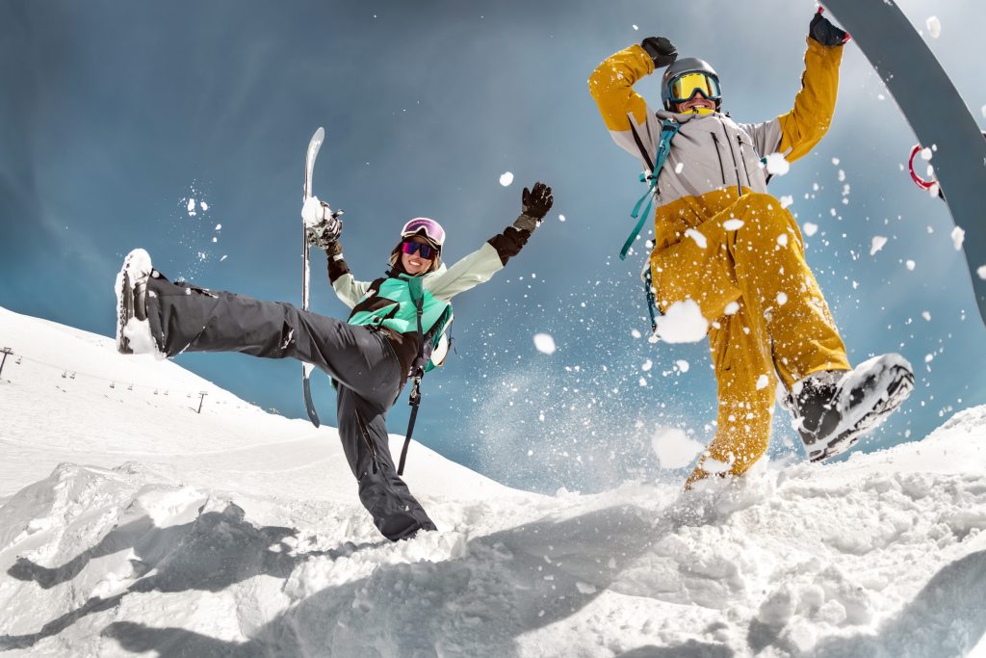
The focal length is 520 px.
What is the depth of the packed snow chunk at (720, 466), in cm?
273.8
